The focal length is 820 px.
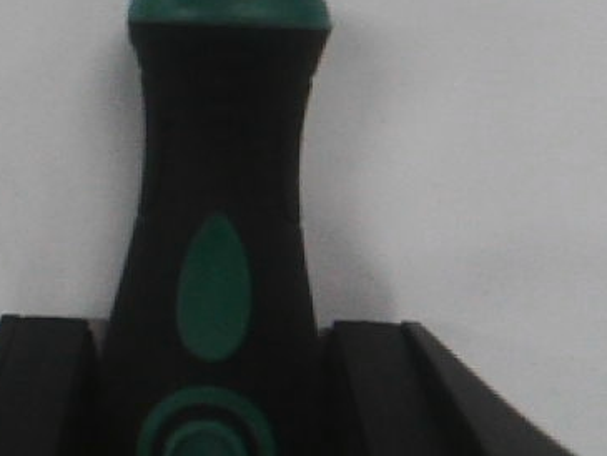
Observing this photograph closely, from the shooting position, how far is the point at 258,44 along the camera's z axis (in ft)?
0.310

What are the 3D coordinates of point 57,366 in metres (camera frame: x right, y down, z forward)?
(-0.028, 0.016, 0.094)

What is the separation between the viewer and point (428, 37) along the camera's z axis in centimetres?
12.0

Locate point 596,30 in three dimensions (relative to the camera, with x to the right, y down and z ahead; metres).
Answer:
(0.044, -0.030, 0.129)

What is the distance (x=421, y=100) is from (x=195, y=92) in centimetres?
4.5

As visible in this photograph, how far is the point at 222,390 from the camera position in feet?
0.320

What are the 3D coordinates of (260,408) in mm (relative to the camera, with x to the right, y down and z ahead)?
(-5, 21, 99)

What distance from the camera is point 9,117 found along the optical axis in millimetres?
113

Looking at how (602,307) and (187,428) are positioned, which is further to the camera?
(602,307)

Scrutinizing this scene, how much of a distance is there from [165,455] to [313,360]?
21mm

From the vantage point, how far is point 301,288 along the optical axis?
0.338 ft

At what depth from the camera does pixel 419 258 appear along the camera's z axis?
12.7 centimetres

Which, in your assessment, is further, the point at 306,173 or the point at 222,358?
the point at 306,173

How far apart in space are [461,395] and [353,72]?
4.9 cm

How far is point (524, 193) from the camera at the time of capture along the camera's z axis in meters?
0.127

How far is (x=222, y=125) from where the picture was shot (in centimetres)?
9.8

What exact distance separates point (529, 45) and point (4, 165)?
0.078 meters

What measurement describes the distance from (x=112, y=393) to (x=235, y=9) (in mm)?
48

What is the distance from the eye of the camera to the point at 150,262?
9.9 cm

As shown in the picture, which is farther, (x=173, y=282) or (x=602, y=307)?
(x=602, y=307)
